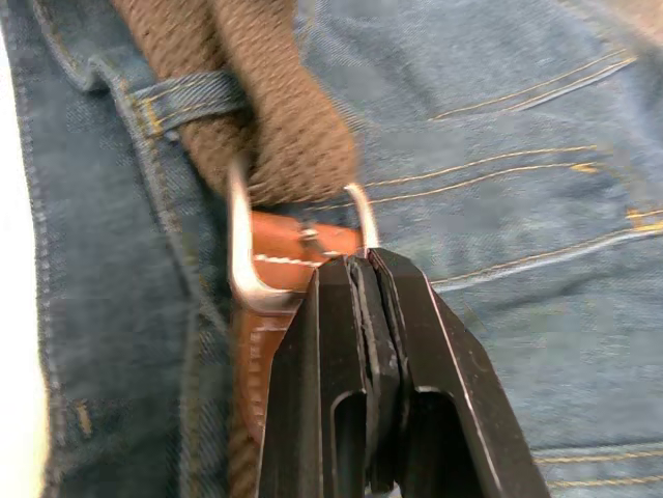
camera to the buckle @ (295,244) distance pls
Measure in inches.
3.8 in, roughly.
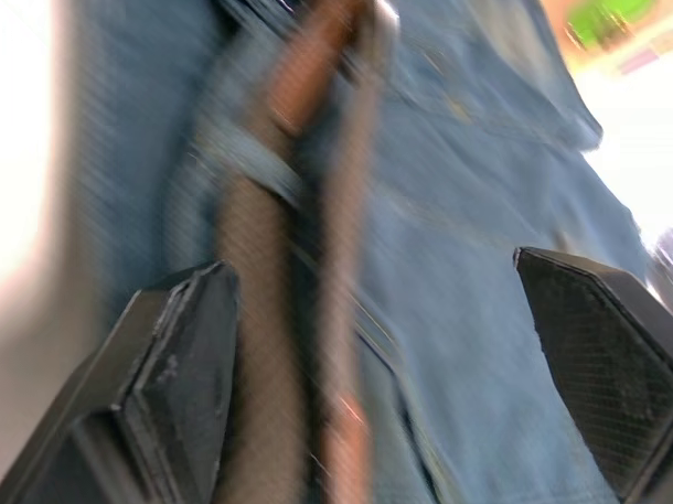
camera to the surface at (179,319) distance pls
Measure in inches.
2.7 in, roughly.
